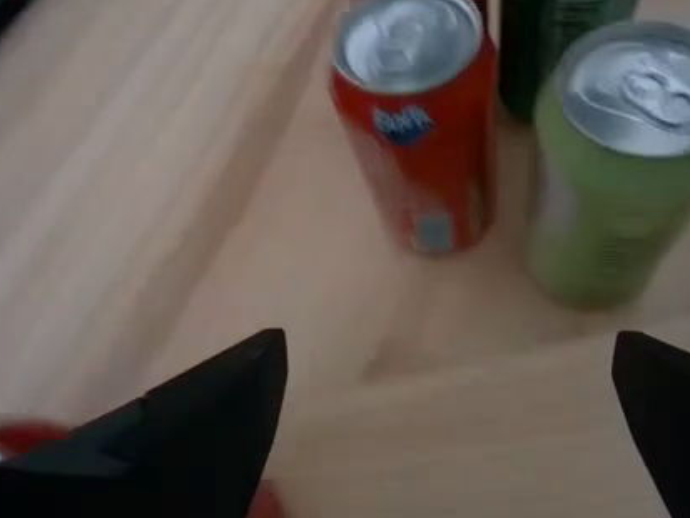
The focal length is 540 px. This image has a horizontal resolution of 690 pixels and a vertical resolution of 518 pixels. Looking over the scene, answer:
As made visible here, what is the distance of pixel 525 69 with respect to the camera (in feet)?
0.86

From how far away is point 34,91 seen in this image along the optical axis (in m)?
0.42

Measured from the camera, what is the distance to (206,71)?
0.39 metres

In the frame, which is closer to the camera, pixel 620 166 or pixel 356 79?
pixel 620 166

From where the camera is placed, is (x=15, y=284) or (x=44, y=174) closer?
(x=15, y=284)

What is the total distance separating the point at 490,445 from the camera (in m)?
0.20

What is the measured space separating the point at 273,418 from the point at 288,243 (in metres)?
0.21

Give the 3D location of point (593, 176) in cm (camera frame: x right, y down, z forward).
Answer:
(7.8, -2.6, 16.1)

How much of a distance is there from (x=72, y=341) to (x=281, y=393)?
25.6cm

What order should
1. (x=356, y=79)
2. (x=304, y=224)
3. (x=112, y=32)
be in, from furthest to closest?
(x=112, y=32) > (x=304, y=224) > (x=356, y=79)

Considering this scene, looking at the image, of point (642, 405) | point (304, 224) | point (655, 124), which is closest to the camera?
point (642, 405)

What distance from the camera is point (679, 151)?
14.6 cm

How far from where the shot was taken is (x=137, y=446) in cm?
6.4

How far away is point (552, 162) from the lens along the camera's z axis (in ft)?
0.57

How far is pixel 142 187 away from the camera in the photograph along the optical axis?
1.163ft

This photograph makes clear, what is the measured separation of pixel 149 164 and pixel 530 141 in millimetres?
237

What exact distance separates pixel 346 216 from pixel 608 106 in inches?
6.76

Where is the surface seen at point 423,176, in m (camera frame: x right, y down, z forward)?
(0.031, -0.033, 0.211)

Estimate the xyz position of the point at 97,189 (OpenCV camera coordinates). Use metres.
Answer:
(-0.156, -0.044, 0.363)

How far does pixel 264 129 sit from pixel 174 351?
146mm

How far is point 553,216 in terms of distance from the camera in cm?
19.8

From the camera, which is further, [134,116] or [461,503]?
[134,116]

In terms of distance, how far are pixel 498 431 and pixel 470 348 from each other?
61mm
